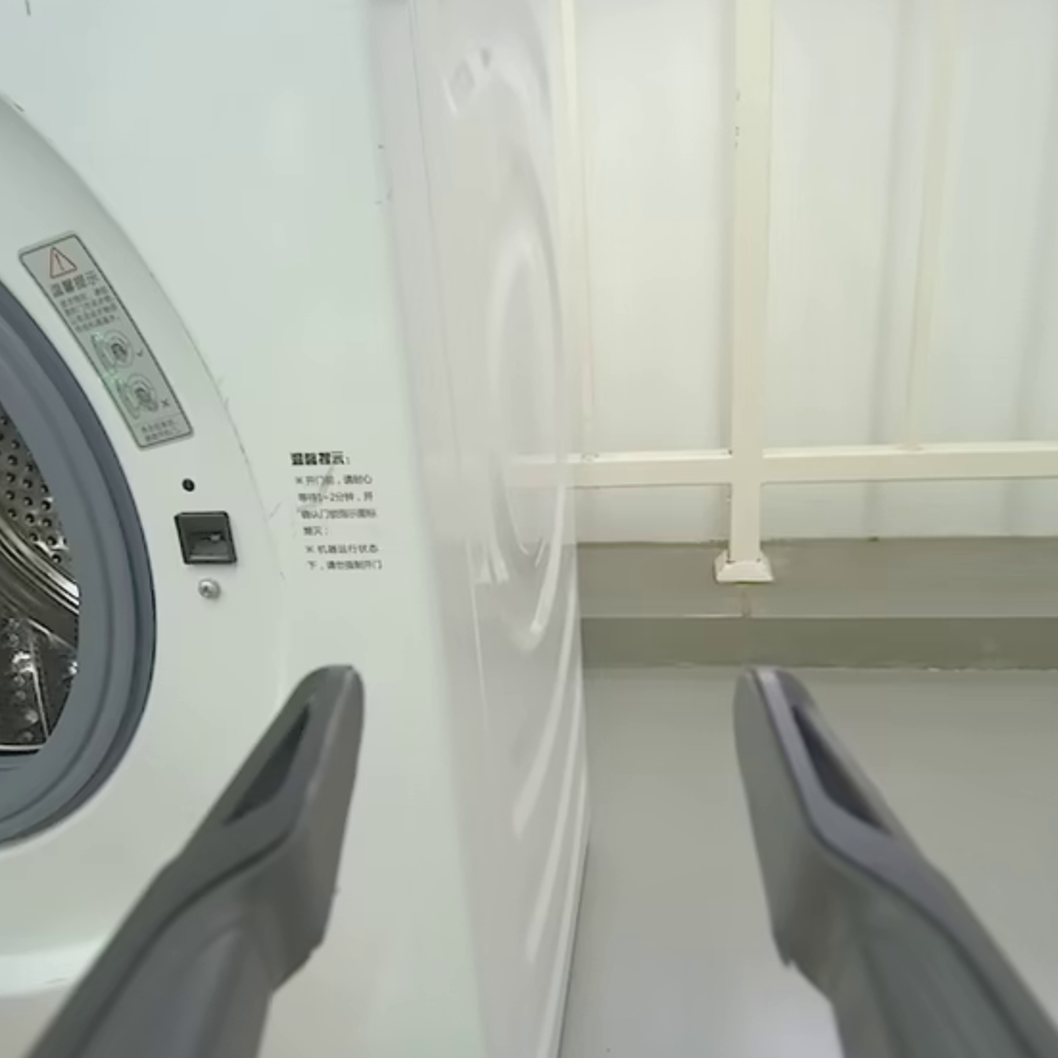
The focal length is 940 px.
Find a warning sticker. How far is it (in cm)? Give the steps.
Position in the image: (79, 290)
Edges: (46, 242), (172, 440)
Size in the image = sqrt((172 - 46)^2 + (440 - 242)^2) = 235 px
Actual size: about 8.2 cm
Distance = focal length * actual size / size in the image = 940 * 8.2 / 235 = 32.8 cm
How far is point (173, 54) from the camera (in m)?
0.289
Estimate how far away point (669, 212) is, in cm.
109.7
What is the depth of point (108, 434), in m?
0.361
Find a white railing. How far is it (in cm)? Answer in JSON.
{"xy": [744, 469], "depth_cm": 113.9}
